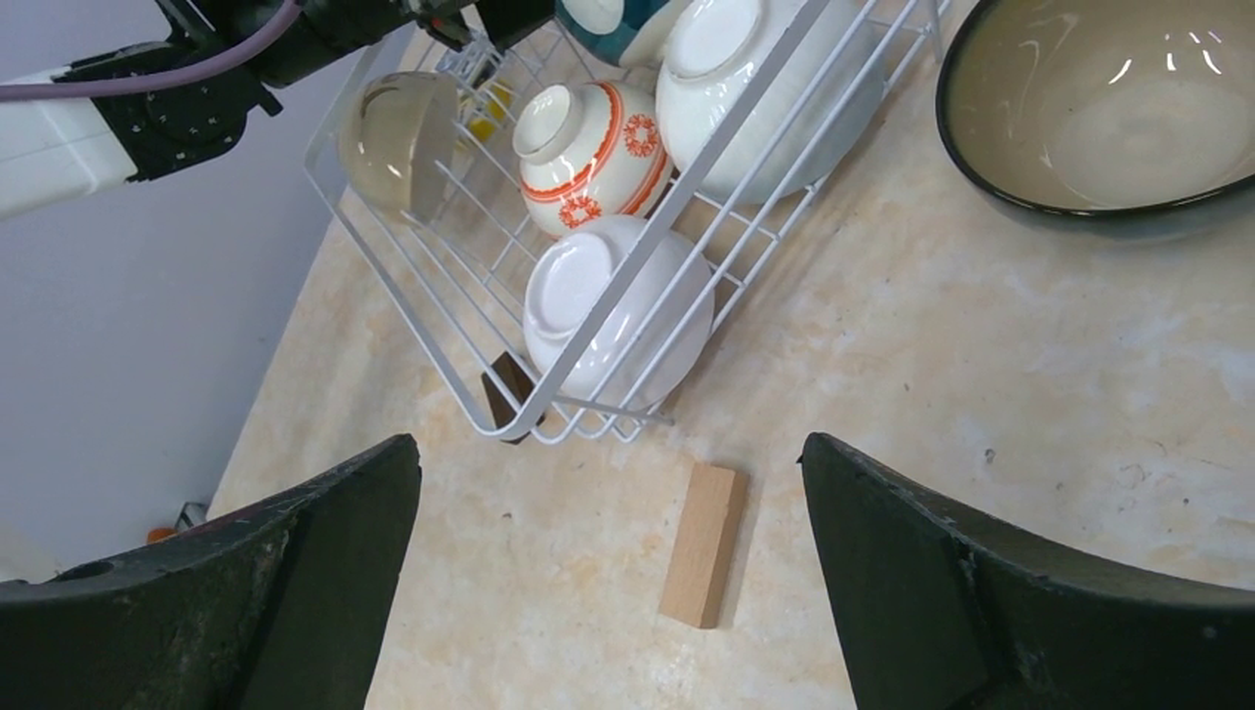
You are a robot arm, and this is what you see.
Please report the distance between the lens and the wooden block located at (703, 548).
30.5 cm
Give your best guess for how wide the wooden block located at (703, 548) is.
2.8 cm
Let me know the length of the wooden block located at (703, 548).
7.4 cm
